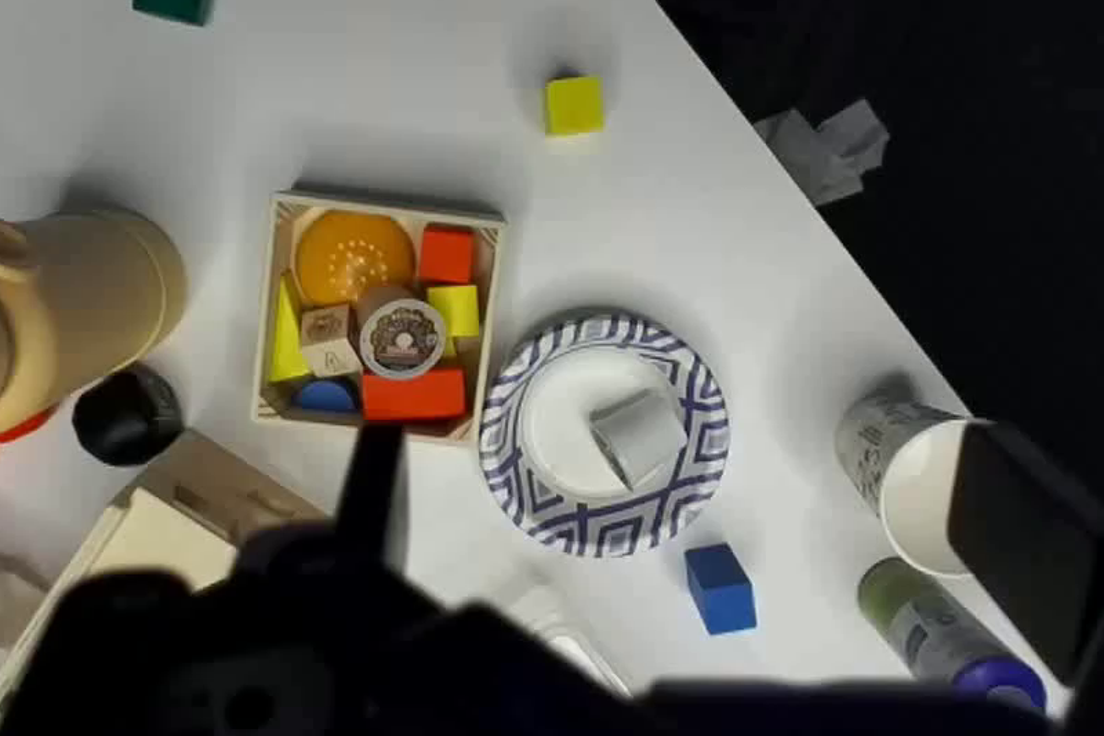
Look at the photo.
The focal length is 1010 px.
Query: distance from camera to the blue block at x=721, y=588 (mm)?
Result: 614 millimeters
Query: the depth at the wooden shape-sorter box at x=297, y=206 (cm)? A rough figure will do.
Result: 60 centimeters
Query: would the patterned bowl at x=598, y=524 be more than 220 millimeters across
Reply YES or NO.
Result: NO
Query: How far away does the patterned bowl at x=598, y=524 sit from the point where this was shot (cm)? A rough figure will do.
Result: 63 centimeters
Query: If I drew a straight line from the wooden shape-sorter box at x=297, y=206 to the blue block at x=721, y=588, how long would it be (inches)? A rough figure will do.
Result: 13 inches
